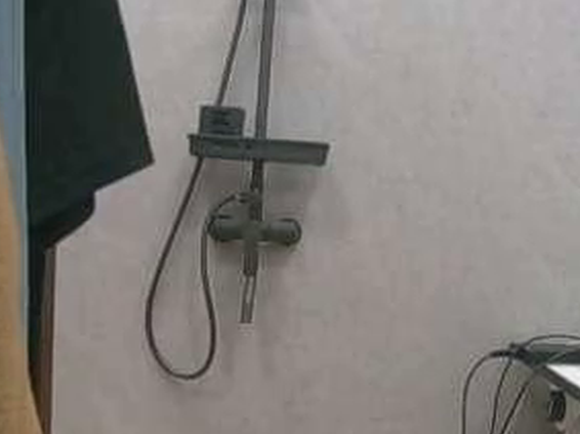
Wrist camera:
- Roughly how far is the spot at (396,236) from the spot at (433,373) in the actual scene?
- 0.31 m
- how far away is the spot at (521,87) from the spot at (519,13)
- 0.15 m
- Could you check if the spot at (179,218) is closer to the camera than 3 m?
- yes
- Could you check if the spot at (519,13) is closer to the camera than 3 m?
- yes
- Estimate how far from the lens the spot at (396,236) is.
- 1.73 m
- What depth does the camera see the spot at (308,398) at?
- 1.73 m
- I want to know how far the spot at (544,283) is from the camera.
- 1.73 m
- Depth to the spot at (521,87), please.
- 1.73 m
